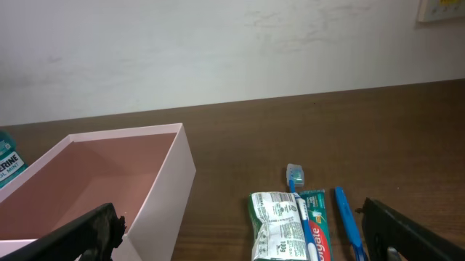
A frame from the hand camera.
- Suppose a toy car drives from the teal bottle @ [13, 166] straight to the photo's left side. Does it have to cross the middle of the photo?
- no
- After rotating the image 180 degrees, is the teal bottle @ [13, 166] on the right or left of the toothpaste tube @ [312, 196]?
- right
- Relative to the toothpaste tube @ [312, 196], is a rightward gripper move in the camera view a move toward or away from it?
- toward
